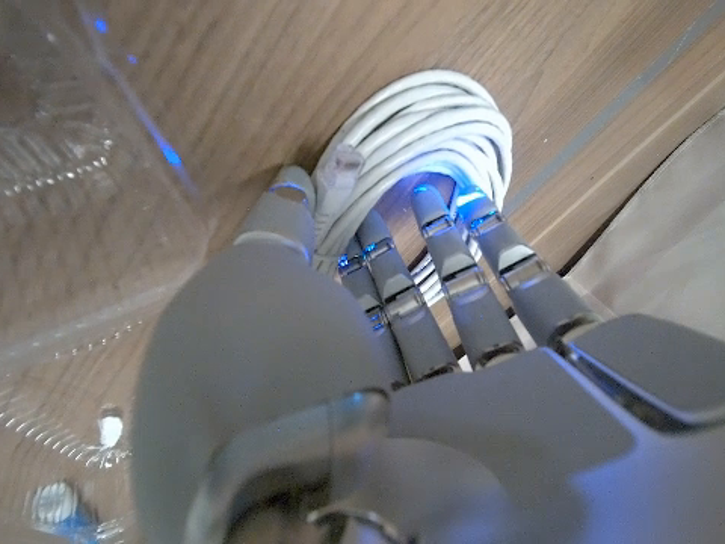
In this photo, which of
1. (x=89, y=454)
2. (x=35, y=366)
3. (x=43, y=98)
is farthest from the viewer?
(x=89, y=454)

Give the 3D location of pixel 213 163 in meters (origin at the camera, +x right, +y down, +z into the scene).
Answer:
(-0.049, -0.032, 0.111)

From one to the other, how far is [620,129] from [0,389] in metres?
0.349

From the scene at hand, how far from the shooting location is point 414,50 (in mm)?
120

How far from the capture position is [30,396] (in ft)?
0.441

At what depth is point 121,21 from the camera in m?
0.080

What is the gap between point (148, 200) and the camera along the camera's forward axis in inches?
4.25

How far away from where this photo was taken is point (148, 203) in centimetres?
10.9

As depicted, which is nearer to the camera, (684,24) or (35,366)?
(35,366)

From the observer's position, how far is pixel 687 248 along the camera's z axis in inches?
14.13

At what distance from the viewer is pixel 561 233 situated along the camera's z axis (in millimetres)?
295

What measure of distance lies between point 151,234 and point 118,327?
45 millimetres

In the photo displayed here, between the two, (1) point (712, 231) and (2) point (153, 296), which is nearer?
(2) point (153, 296)

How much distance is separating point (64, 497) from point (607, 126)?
1.285 ft

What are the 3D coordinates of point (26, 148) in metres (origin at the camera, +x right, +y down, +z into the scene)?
(-0.086, -0.029, 0.085)

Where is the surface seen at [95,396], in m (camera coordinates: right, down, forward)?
(-0.126, 0.054, 0.152)

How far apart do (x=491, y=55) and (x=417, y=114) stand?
43mm

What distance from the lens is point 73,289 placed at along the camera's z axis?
0.376 feet

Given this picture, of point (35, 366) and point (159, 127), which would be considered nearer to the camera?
point (159, 127)

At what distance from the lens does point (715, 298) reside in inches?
13.58

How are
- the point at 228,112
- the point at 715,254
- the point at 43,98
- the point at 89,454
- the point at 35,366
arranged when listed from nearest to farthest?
1. the point at 43,98
2. the point at 228,112
3. the point at 35,366
4. the point at 89,454
5. the point at 715,254

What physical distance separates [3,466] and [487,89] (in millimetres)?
273

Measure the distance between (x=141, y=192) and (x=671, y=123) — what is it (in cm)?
34.3
